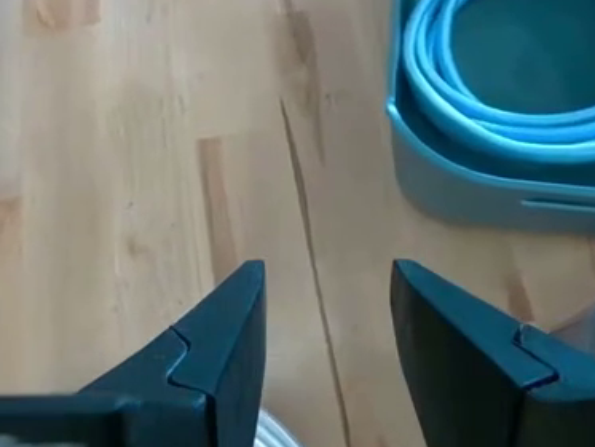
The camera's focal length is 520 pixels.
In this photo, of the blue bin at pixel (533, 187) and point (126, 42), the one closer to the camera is the blue bin at pixel (533, 187).
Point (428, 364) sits 0.093 m from the camera.
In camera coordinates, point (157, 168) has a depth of 0.245 m.
